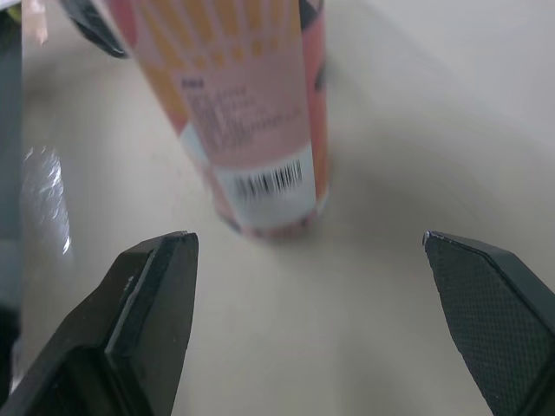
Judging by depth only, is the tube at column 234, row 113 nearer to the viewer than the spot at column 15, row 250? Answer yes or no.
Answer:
Yes
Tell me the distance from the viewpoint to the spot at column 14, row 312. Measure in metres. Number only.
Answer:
0.150
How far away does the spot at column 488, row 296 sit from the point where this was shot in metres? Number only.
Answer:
0.071
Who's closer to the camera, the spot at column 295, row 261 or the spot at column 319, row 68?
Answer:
spot at column 319, row 68
